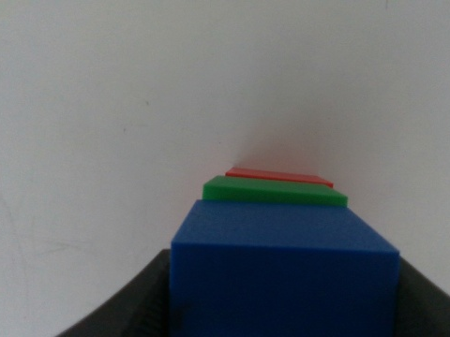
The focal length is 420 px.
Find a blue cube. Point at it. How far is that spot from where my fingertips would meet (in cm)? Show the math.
Where the fingertips would meet: at (270, 284), depth ≈ 11.9 cm
Blue cube: at (284, 268), depth ≈ 10.1 cm
Forward = object depth - fingertip depth = 10.1 - 11.9 = -1.8 cm
Right of the fingertips ≈ 0.2 cm
Down from the fingertips ≈ -0.9 cm
Total distance = √(forward² + right² + down²) = √((-1.8)² + 0.2² + (-0.9)²) = 2.0 cm
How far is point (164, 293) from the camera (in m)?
0.10
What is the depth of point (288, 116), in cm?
24.0
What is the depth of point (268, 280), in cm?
10.1
